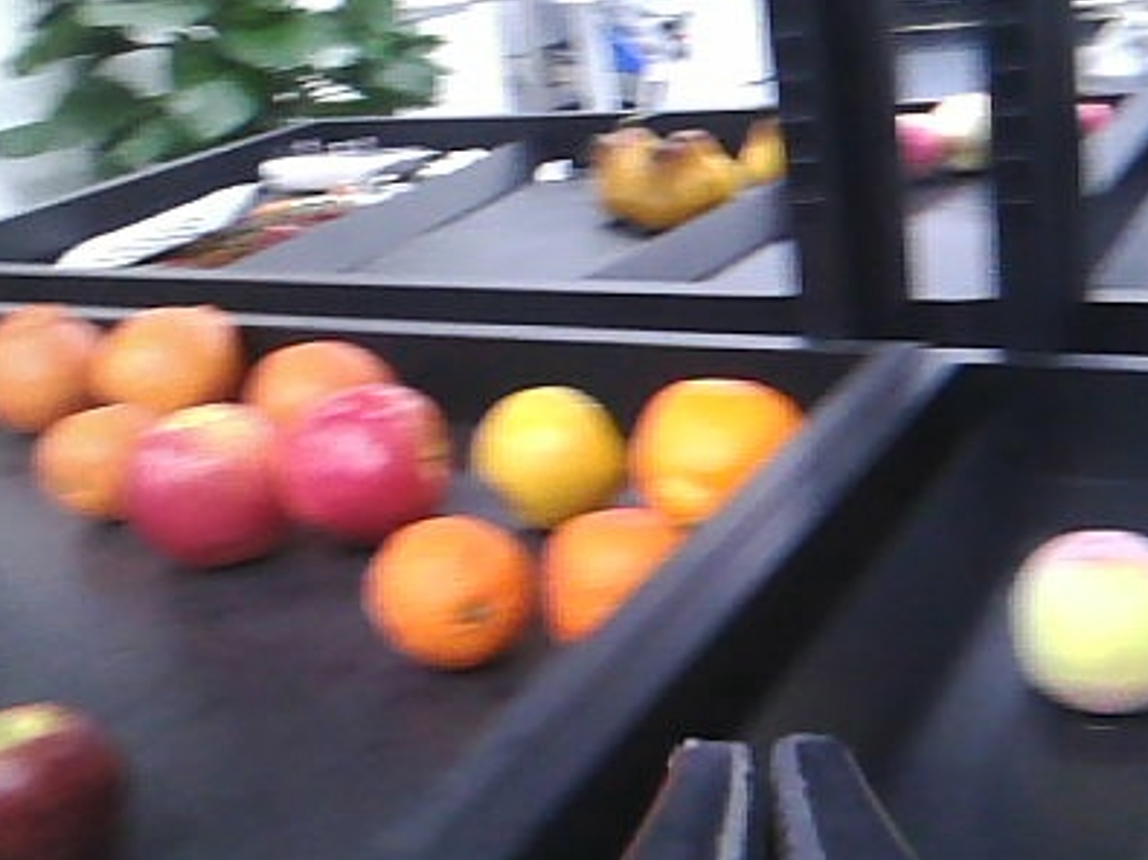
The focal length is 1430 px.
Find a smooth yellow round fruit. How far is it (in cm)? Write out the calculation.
Position in the image: (544, 445)
Opposite edges: (504, 500), (601, 404)
Size in pixels = √((601 - 504)² + (500 - 404)²) = 136 px
True size ≈ 8.0 cm
Distance = focal length · true size / size in pixels = 1430 · 8.0 / 136 = 84.1 cm
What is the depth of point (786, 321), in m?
1.029
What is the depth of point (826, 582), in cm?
68.0
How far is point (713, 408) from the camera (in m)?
0.789
